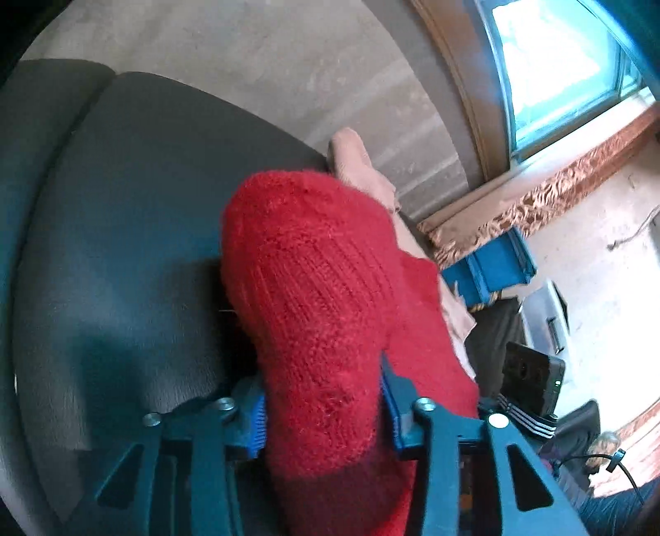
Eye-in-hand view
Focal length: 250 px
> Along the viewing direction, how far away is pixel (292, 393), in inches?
Approximately 3.0in.
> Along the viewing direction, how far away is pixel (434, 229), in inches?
Approximately 30.0in.
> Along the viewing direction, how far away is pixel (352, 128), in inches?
Approximately 17.3in.
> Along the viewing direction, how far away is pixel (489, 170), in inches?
Approximately 25.8in.
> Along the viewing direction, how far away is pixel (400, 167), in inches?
Approximately 22.9in.
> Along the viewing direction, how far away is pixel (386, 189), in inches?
Approximately 17.8in.
